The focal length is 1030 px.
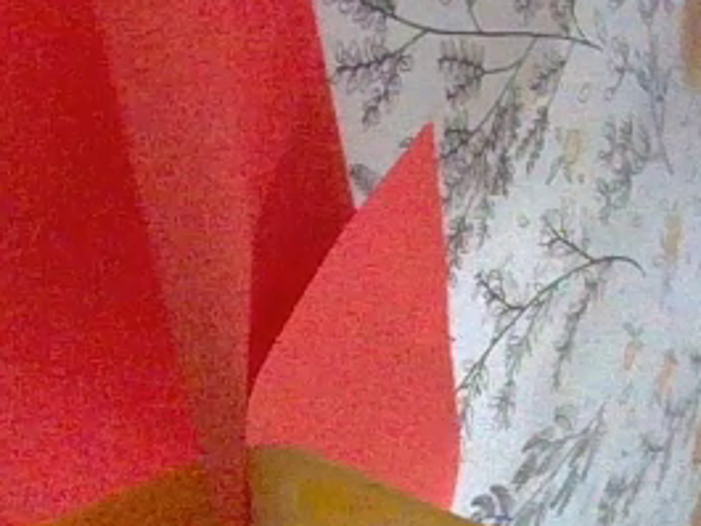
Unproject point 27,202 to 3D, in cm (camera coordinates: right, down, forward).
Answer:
(-3.3, -0.6, 10.3)

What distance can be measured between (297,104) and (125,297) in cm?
4.8

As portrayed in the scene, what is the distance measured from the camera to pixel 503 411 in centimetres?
25.4

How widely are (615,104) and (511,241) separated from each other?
0.202 feet

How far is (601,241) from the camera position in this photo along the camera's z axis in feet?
0.94

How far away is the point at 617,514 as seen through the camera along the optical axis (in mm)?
341

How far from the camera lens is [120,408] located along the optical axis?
114 millimetres

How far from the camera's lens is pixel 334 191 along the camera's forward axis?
0.16 m

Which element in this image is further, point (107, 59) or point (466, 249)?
point (466, 249)

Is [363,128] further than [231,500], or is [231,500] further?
[363,128]

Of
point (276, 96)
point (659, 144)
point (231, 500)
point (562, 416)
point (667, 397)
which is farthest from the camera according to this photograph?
point (667, 397)

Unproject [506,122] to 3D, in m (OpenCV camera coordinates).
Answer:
(0.033, -0.031, 0.226)

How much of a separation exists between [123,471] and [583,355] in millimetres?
196

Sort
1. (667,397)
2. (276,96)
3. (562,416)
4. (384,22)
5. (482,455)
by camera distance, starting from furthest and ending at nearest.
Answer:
(667,397)
(562,416)
(482,455)
(384,22)
(276,96)

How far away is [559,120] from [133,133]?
161 mm

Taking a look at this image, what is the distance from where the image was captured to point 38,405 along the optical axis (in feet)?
0.37

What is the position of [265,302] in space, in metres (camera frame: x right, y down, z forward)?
(-0.011, 0.005, 0.137)

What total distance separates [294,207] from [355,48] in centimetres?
4.1

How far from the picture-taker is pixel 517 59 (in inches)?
8.84

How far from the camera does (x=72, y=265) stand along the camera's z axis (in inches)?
4.23

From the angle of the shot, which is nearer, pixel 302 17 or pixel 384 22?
pixel 302 17

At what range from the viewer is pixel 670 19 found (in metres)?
0.30
